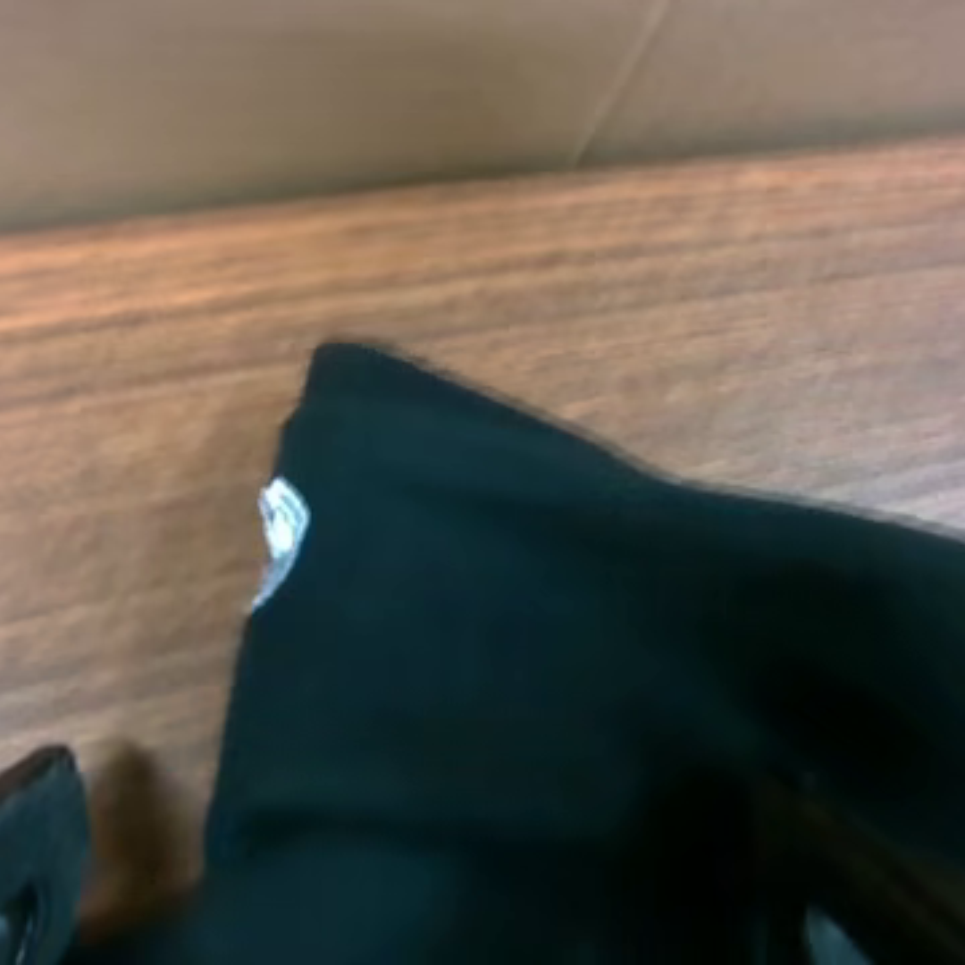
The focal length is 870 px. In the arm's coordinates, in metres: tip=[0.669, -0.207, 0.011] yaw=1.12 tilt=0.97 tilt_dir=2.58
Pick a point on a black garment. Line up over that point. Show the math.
Black garment: at (564, 639)
Spot straight below the gripper: (403, 805)
Offset right in the image ≈ 0.021 m
Offset up in the image ≈ 0.021 m
Image right, in the arm's axes = (cos(yaw), sin(yaw)) = (cos(1.12), sin(1.12)) = (0.436, 0.900)
Image up, in the arm's axes = (-sin(yaw), cos(yaw)) = (-0.900, 0.436)
Move = offset right × image right + offset up × image up = 0.021 × (0.436, 0.900) + 0.021 × (-0.900, 0.436) = (-0.010, 0.028) m
Goal = tip + move = (0.669, -0.207) + (-0.010, 0.028) = (0.659, -0.179) m
Length of the move = √((-0.010)² + 0.028²) = 0.030 m
Already lined up (within 0.02 m)? 0.030 ≥ 0.02, so no
